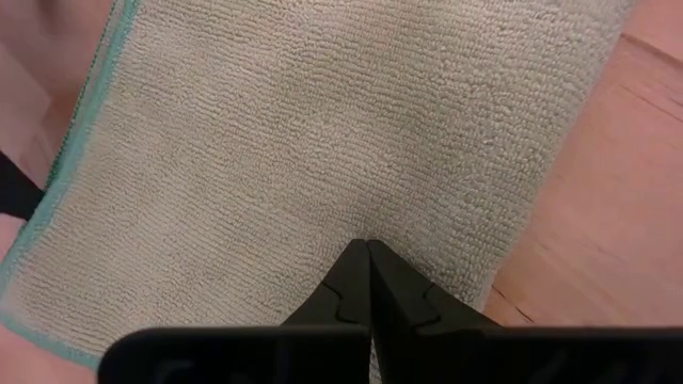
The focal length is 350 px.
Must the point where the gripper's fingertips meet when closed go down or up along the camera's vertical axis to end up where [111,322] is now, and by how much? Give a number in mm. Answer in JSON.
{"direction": "down", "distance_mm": 39}

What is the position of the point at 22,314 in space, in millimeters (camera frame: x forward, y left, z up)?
(161, 148, -56)

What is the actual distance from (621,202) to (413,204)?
5.8 centimetres

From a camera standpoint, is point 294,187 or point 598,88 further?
point 294,187

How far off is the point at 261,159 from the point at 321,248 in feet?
0.137

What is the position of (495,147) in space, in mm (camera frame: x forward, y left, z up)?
(109, -49, 15)

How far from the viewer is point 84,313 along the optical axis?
6.08 inches

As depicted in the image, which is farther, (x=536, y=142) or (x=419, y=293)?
(x=536, y=142)

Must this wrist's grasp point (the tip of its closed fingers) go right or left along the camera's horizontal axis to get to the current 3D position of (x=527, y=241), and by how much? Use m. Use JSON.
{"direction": "right", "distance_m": 0.045}

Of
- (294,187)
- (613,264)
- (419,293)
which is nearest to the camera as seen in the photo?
(419,293)

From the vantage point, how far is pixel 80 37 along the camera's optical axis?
0.157 meters

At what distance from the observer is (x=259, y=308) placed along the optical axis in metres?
0.135

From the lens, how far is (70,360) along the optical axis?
156mm

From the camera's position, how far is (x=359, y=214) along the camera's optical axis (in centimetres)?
12.3

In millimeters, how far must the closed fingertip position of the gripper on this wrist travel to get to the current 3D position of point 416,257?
16

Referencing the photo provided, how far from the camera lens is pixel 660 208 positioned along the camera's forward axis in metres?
0.093

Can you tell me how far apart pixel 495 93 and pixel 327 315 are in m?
0.088

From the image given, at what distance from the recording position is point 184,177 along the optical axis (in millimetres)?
146

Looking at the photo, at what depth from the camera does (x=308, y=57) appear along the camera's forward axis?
130 mm

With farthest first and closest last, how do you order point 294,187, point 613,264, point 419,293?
point 294,187, point 613,264, point 419,293

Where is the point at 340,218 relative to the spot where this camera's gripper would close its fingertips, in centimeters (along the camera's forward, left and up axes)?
(1.6, 1.0, 1.0)

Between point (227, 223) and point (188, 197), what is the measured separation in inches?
0.86

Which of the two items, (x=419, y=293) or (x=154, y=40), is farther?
(x=154, y=40)

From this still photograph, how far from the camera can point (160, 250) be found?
14.7 centimetres

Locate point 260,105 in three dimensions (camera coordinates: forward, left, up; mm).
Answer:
(136, 31, 35)

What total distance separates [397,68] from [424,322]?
0.291 feet

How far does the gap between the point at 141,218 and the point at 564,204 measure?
6.29 inches
